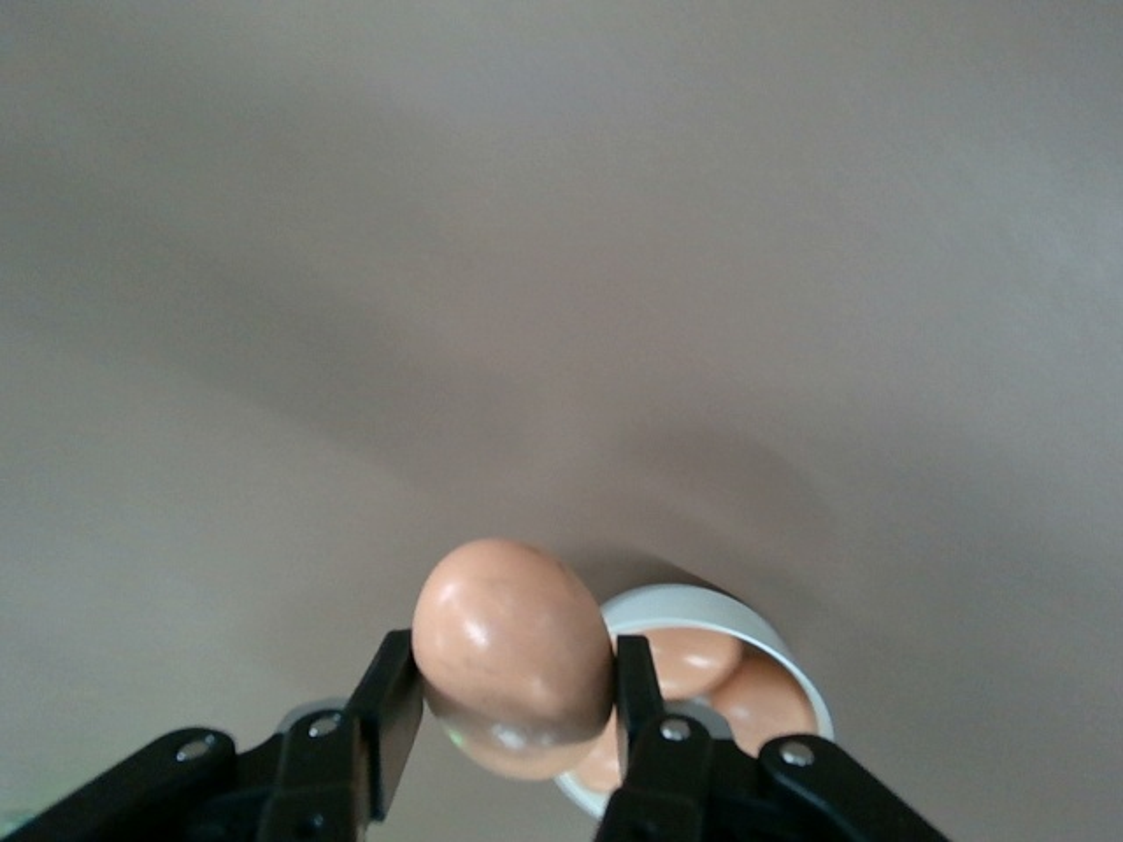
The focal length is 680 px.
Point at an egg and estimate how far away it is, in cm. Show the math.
Location: (513, 648)
Edge pixels: (482, 541), (547, 776)
Size in the image = √((547 - 482)² + (776 - 541)²) = 244 px
True size ≈ 5.4 cm
Depth = focal length × true size / size in the image = 680 × 5.4 / 244 = 15.0 cm
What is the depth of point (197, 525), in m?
0.34
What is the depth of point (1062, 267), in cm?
24.2
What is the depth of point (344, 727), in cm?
11.6
